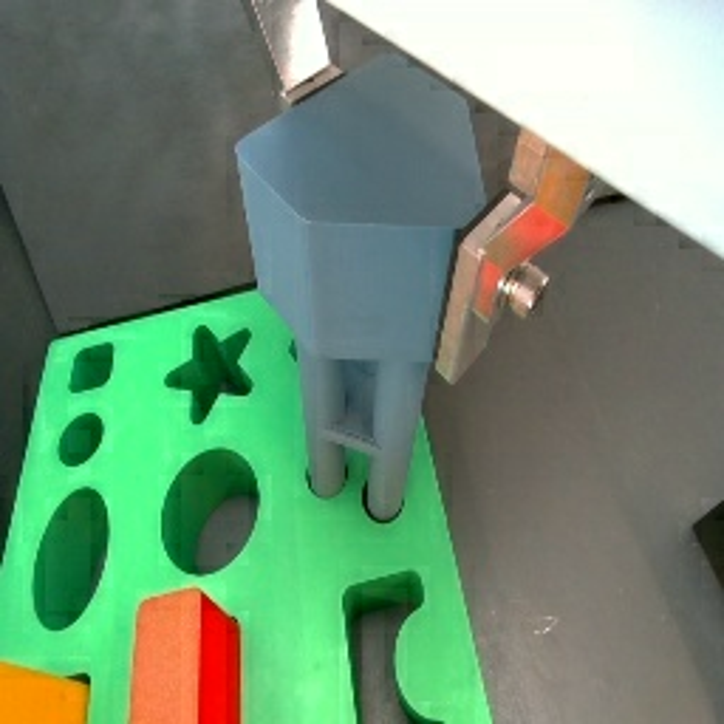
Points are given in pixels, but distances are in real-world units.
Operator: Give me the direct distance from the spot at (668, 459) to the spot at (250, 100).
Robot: 34.9cm.
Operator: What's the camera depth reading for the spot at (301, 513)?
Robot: 22.9cm.
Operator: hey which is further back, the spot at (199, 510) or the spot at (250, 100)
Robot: The spot at (250, 100).
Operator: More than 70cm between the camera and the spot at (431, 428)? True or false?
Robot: False.
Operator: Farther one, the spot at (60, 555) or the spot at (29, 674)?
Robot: The spot at (60, 555).
